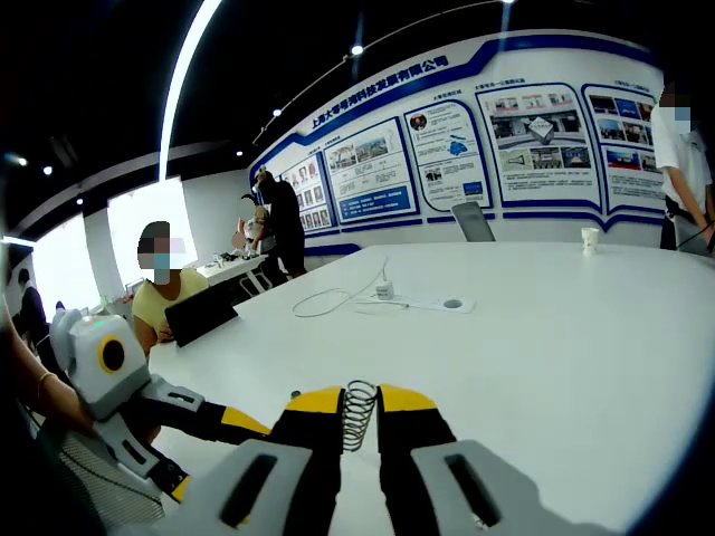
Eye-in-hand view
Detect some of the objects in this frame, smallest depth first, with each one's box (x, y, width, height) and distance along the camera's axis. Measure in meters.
1. white power strip: [354, 295, 121, 19]; 0.466 m
2. black laptop: [165, 286, 73, 61]; 0.543 m
3. white charger: [375, 280, 19, 20]; 0.547 m
4. gray office chair: [451, 202, 44, 40]; 1.247 m

